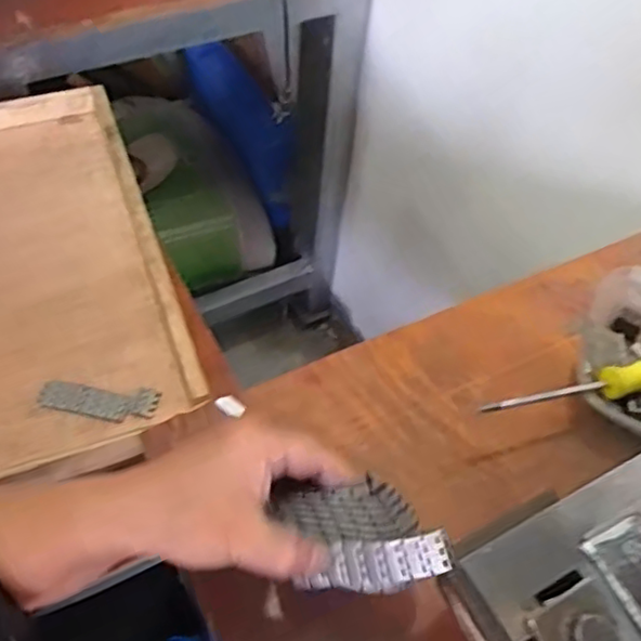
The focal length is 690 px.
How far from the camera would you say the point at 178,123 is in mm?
1349

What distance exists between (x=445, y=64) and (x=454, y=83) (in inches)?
1.10

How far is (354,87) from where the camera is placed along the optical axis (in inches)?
39.79

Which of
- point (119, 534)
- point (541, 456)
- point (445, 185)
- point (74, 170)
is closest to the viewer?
point (119, 534)

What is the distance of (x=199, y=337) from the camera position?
2.588 feet

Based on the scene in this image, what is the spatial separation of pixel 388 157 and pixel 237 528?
830 mm

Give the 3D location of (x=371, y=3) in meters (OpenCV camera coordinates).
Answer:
(0.068, -0.417, 0.904)

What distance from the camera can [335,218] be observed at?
121.9 cm

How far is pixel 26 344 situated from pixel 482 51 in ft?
2.006

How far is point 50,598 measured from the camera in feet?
1.106

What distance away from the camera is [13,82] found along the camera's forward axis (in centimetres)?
76.5

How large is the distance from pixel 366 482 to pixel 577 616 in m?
0.116

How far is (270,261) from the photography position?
1.309 meters

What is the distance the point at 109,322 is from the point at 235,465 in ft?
0.860

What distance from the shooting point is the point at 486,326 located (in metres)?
0.520

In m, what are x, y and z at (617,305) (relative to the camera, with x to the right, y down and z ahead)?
(0.218, -0.011, 0.503)

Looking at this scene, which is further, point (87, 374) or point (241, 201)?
point (241, 201)

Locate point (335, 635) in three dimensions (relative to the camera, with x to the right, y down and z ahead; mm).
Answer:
(8, 176, 384)

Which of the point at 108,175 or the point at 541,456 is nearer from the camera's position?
the point at 541,456

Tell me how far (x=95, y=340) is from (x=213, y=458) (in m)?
0.246

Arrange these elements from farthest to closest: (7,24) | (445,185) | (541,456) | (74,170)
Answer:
(445,185)
(7,24)
(74,170)
(541,456)

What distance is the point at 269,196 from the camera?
132.1 cm
